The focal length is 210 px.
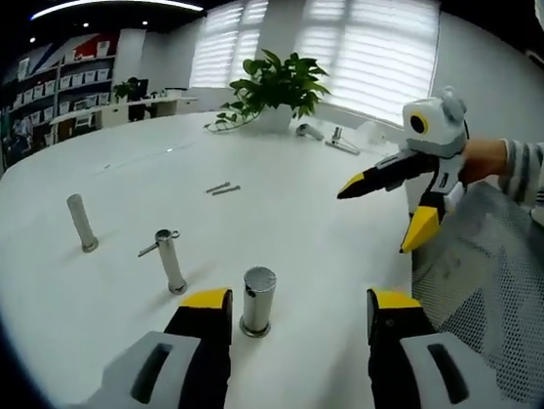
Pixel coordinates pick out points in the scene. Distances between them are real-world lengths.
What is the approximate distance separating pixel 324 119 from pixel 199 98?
249.8 centimetres

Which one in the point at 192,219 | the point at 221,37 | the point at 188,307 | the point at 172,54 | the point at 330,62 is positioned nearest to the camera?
the point at 188,307

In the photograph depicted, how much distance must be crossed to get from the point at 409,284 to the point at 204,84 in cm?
410.4

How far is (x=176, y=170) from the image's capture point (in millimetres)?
384

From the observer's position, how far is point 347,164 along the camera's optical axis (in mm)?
607

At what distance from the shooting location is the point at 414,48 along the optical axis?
1378 mm

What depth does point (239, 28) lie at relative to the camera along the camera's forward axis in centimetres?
247.8

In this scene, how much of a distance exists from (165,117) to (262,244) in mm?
1047

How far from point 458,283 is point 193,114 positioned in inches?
51.95

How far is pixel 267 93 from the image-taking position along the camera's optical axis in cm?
71.8

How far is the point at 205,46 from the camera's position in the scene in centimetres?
296.5

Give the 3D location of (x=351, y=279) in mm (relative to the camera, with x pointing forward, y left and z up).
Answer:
(206, -86, -84)

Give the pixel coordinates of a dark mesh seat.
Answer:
(487,285)

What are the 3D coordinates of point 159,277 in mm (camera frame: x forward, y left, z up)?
(172, 112, -71)

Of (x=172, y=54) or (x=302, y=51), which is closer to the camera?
(x=302, y=51)

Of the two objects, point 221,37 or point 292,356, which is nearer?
point 292,356

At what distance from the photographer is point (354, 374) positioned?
11.2cm

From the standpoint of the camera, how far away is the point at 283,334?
145mm
